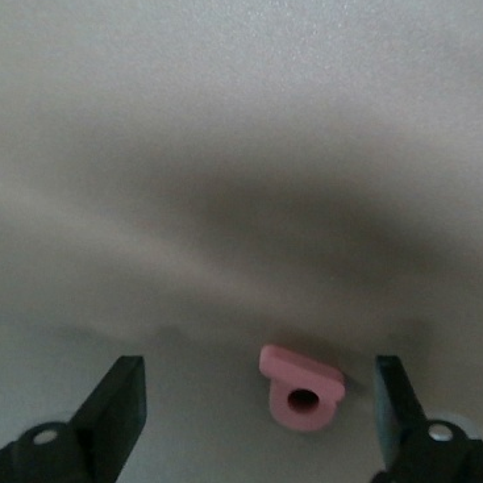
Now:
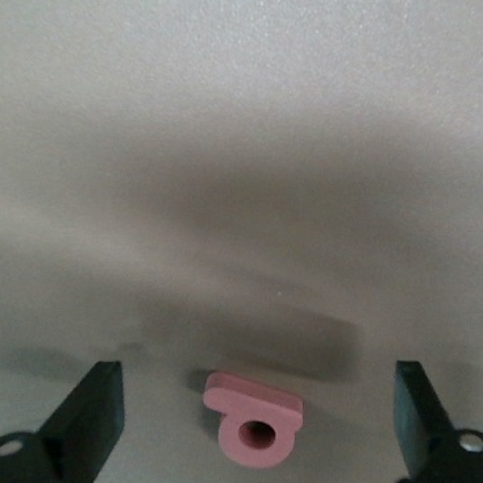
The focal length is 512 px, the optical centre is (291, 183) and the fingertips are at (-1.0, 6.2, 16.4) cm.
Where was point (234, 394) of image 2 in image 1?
[283, 364]
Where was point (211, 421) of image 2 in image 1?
[264, 387]
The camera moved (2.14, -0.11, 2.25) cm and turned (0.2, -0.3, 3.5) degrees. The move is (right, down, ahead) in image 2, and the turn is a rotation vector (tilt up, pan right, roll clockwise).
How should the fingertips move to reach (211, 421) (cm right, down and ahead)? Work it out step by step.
Match in image 1: (264, 387)
Lens distortion: small
Without the rotation = (264, 387) rotated by (-0.2, 0.3, -3.5) degrees = (279, 390)
Parallax in x = 279 - 211 = 68 px
Pixels from centre = 279 - 291 = -12 px
Depth = (focal length · move right - pixels from centre · move ahead) / parallax = (512 · 2.14 - (-12) · 2.25) / 68 = (1095.68 - (-27)) / 68 = 1122.68 / 68 = 16.5 cm
Right of the camera = (x - centre x) · depth / focal length = (211 - 291) · 16.5 / 512 = -2.6 cm
Down from the camera = (y - centre y) · depth / focal length = (421 - 183) · 16.5 / 512 = 7.7 cm
Offset = (right, down, depth) - fingertips = (-2.6, 7.7, 16.5) - (-1.0, 6.2, 16.4) = (-1.6, 1.5, 0.1) cm
Between the fingers? maybe
